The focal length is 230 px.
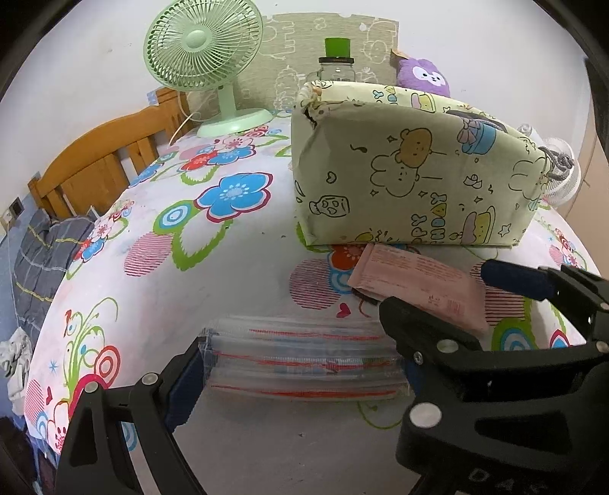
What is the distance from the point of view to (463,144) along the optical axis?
0.091m

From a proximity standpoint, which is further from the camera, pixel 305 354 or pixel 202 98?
pixel 202 98

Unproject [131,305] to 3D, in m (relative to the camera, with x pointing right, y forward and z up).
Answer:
(-0.132, 0.138, -0.029)

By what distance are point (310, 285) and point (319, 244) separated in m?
0.034

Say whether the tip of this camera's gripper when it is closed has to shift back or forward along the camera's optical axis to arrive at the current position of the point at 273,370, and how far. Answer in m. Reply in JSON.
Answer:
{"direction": "back", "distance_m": 0.040}

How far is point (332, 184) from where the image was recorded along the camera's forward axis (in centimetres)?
11.7

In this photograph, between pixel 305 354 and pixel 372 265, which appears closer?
pixel 305 354

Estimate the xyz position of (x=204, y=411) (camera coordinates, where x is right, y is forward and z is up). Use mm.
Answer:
(-52, 94, -74)

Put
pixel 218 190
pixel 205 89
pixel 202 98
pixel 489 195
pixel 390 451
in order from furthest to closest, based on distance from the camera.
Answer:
pixel 202 98
pixel 205 89
pixel 218 190
pixel 489 195
pixel 390 451

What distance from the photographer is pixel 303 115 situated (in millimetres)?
89

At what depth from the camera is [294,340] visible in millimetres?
96

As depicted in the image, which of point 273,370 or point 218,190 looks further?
point 218,190

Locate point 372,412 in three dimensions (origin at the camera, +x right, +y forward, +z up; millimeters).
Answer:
(31, 92, -70)

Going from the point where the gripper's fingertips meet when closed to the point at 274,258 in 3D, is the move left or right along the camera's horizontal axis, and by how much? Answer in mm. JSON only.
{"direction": "left", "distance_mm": 22}

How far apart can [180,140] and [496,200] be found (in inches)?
22.18

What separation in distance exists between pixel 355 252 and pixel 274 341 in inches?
3.55

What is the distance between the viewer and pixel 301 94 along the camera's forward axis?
11.4 cm

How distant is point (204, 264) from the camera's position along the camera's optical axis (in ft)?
0.528

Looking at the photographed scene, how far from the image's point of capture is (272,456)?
0.080m

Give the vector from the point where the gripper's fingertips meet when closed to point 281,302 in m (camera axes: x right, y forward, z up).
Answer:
(-0.015, 0.006, 0.013)

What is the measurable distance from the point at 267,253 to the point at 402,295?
9.5cm

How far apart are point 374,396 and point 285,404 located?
0.042 m

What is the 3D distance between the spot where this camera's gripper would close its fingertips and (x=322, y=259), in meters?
0.049

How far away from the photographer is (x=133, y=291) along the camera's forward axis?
0.146 m

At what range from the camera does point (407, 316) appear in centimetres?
8.4

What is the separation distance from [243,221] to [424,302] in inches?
5.97

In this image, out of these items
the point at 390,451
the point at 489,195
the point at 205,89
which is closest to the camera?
the point at 390,451
